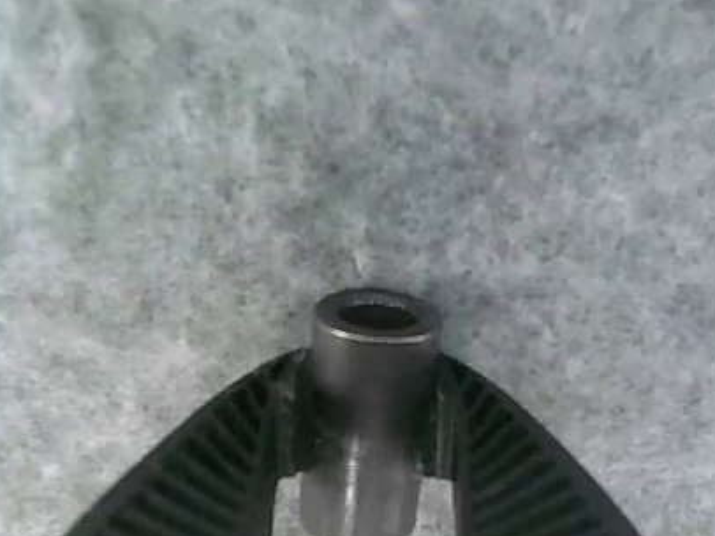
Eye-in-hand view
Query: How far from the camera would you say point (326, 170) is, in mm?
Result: 111 millimetres.
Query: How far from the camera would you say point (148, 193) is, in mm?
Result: 115 millimetres.
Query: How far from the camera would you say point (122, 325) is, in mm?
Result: 123 millimetres.
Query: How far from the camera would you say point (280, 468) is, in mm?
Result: 109 millimetres.
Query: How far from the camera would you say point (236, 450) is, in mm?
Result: 102 millimetres.
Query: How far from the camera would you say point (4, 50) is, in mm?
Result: 110 millimetres.
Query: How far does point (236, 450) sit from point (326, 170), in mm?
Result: 39 millimetres.
